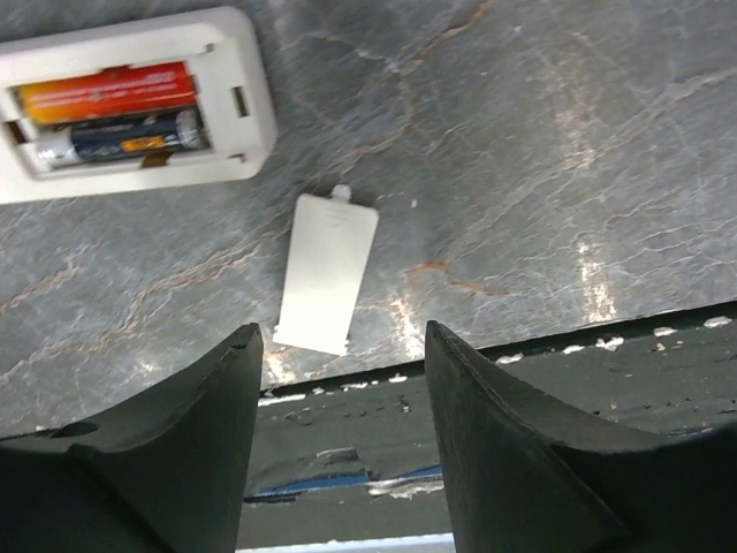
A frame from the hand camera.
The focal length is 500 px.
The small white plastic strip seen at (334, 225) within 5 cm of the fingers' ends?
yep
